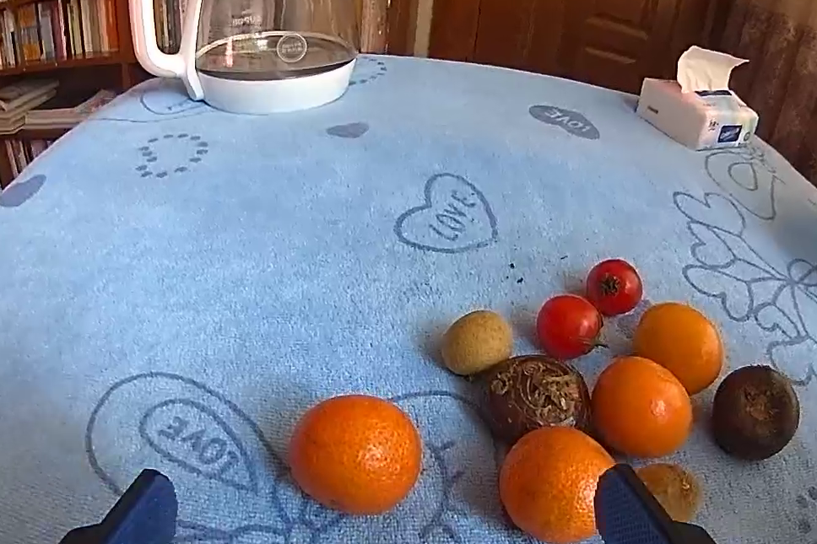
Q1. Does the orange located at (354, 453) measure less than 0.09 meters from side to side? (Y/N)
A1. Y

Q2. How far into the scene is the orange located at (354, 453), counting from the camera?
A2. About 14.0 centimeters

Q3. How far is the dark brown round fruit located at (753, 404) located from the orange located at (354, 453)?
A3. About 16.7 centimeters

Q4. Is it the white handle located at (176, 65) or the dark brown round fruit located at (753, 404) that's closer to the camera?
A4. The dark brown round fruit

